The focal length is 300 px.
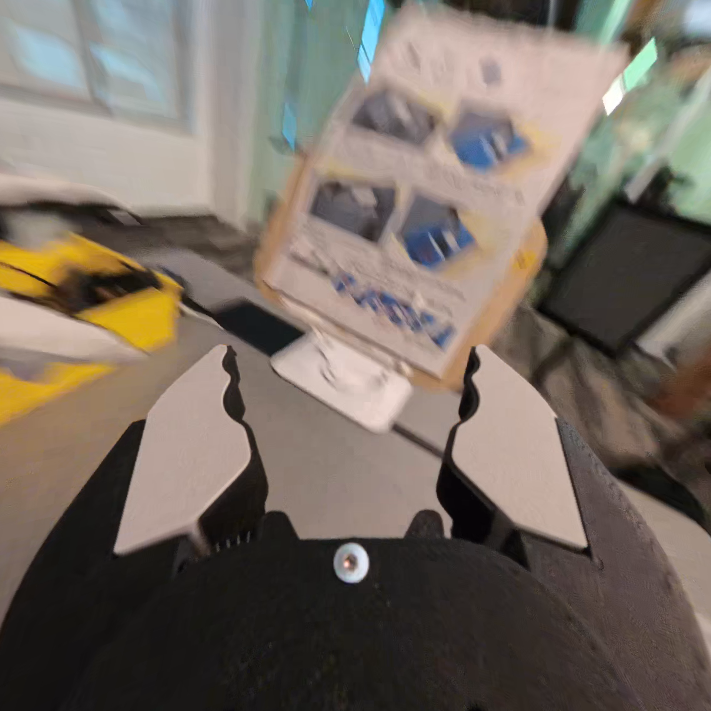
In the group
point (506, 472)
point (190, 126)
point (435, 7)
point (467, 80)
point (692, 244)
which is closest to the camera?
point (506, 472)

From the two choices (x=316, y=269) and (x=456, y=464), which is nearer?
(x=456, y=464)

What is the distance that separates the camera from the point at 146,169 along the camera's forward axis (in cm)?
257.5

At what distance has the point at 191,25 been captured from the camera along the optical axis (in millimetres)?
2368

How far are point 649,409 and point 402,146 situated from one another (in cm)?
301.4

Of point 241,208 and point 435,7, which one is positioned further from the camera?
point 435,7

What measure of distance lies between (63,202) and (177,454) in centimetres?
22.5

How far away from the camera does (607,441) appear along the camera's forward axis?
1.828 meters

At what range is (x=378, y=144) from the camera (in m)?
0.372

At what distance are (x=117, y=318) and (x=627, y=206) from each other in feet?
3.203

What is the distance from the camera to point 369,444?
43.8 cm

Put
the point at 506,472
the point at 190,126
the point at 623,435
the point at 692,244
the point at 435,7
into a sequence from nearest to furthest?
the point at 506,472
the point at 692,244
the point at 623,435
the point at 190,126
the point at 435,7

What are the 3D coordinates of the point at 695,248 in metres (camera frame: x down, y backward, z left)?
(-0.208, -0.580, -0.661)

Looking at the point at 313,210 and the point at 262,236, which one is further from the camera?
the point at 262,236

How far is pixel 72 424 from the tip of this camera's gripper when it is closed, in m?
0.395

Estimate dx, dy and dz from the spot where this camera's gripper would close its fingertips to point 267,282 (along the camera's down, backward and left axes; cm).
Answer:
(-10.0, -29.0, 12.7)

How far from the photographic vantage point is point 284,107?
141.50 inches

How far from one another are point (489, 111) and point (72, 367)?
0.586 metres

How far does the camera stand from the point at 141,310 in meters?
0.410

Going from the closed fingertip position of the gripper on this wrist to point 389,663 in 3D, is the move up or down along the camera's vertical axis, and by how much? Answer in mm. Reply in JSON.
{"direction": "down", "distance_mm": 48}

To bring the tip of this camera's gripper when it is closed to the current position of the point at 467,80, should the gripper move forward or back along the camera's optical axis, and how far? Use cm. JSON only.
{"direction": "forward", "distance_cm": 21.8}

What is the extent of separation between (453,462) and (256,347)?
1.693 ft

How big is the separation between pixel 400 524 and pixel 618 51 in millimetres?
601

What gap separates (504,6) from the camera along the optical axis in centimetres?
407.3

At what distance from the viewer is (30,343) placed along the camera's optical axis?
0.136 metres

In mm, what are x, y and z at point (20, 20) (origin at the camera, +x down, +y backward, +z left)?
(-1951, -1740, 1953)

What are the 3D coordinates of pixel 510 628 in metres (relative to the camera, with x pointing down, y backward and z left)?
(0.039, -0.043, -0.022)
